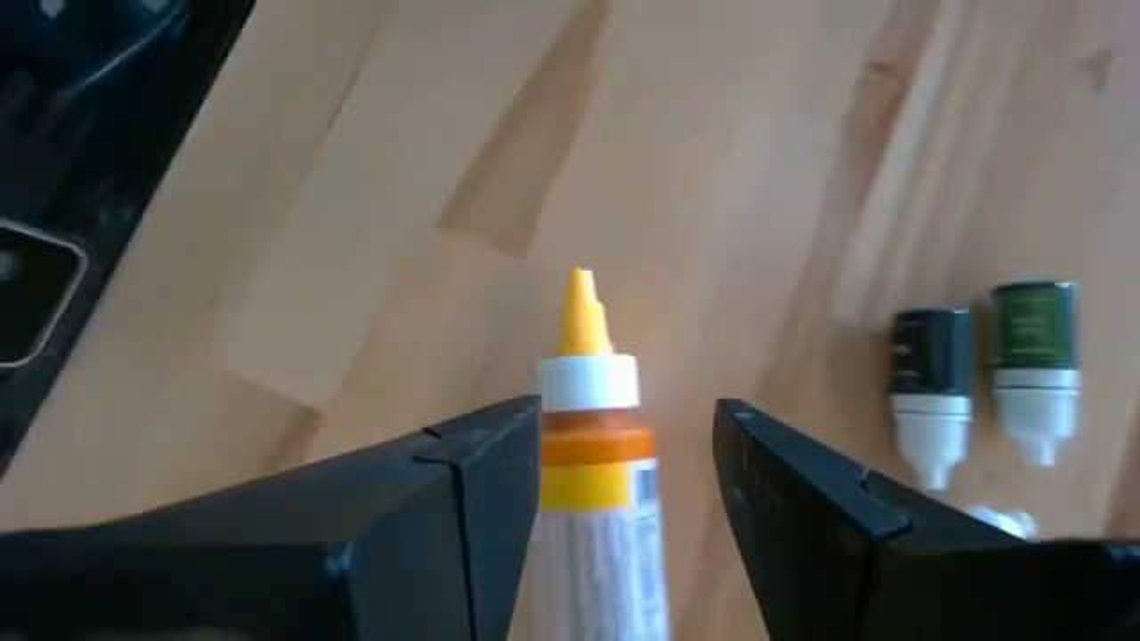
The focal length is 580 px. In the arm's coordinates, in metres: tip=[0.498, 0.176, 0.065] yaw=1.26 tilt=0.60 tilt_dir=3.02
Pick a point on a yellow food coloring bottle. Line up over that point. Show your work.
Yellow food coloring bottle: pixel (597, 481)
Where the gripper would land: (642, 427)
Offset right in the image ~ -0.011 m
Offset up in the image ~ -0.013 m
Image right, in the arm's axes = (cos(yaw), sin(yaw)) = (cos(1.26), sin(1.26)) = (0.306, 0.952)
Image up, in the arm's axes = (-sin(yaw), cos(yaw)) = (-0.952, 0.306)
Move = offset right * image right + offset up * image up = -0.011 * (0.306, 0.952) + (-0.013) * (-0.952, 0.306) = (0.009, -0.014) m
Goal = tip + move = (0.498, 0.176) + (0.009, -0.014) = (0.507, 0.162) m
Distance to move = sqrt(0.009**2 + (-0.014)**2) = 0.017 m
Lined up before moving (within 0.02 m)? 0.017 < 0.02, so yes
